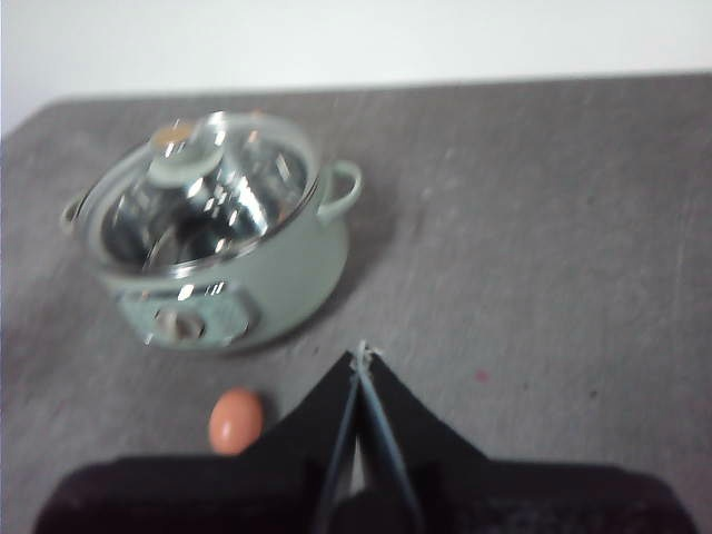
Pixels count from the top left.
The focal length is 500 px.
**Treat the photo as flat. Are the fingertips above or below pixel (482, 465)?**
above

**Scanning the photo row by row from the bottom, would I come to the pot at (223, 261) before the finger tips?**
no

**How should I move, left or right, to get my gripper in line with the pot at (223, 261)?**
left

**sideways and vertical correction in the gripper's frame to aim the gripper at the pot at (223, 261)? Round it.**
left 11 cm, then down 7 cm

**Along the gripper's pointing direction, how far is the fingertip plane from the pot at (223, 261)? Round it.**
26 cm

